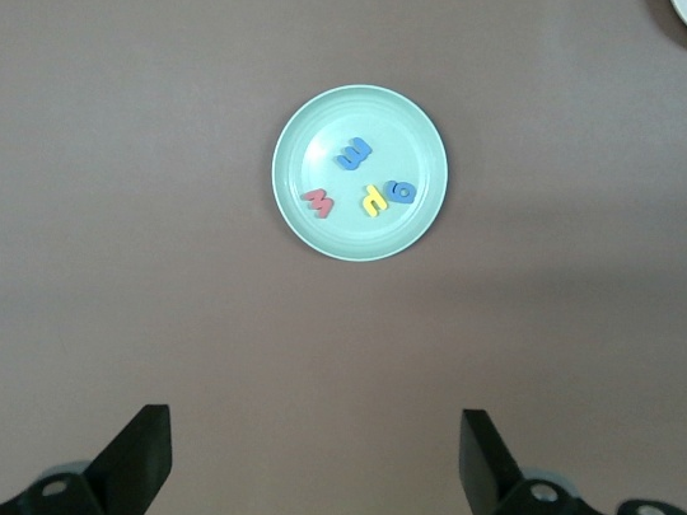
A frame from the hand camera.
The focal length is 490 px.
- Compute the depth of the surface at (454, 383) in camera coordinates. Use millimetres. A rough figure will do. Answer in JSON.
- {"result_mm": 633}
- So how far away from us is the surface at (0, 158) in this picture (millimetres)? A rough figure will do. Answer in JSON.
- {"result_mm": 590}
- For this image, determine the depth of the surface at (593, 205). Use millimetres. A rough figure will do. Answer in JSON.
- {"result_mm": 586}
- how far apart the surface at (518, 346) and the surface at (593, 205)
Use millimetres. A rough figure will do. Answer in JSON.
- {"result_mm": 196}
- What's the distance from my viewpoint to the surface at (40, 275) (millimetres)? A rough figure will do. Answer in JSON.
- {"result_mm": 618}
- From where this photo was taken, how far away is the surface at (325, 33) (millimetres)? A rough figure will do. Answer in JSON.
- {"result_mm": 555}
